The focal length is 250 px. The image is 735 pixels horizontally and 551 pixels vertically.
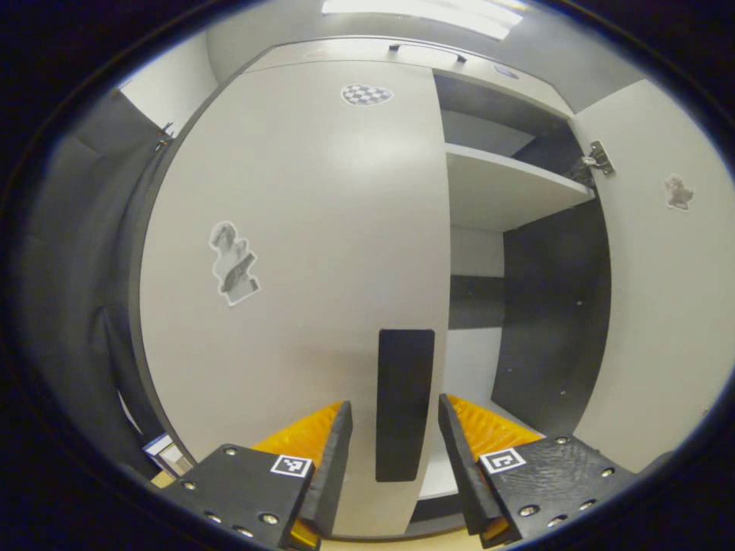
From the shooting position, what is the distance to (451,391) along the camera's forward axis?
432 millimetres

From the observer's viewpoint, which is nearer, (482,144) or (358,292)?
(358,292)

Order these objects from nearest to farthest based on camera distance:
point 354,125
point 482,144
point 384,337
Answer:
point 384,337 → point 354,125 → point 482,144

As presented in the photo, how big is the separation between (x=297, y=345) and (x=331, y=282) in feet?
0.180

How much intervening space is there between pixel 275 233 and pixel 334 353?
0.103m

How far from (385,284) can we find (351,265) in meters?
0.027

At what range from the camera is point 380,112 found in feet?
0.591

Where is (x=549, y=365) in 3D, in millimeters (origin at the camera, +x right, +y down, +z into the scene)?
(296, 170, 295)

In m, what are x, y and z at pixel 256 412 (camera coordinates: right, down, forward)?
(-0.091, 0.121, 0.150)

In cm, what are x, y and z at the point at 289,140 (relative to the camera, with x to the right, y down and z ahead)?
(-6.9, -13.0, 17.1)

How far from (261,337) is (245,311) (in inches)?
0.93

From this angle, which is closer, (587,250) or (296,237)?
(296,237)

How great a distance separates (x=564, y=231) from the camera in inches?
11.28

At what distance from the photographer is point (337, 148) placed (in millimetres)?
173

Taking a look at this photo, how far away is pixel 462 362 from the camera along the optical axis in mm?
434

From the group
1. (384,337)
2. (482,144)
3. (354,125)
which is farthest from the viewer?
(482,144)

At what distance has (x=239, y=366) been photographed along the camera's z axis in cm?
15.3

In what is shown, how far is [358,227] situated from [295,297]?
0.069m

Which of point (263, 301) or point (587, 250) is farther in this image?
point (587, 250)

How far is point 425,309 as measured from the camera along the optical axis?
16.5cm

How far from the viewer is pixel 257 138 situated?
0.170 metres

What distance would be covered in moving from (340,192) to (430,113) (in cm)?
13.7

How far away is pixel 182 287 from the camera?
0.154 m
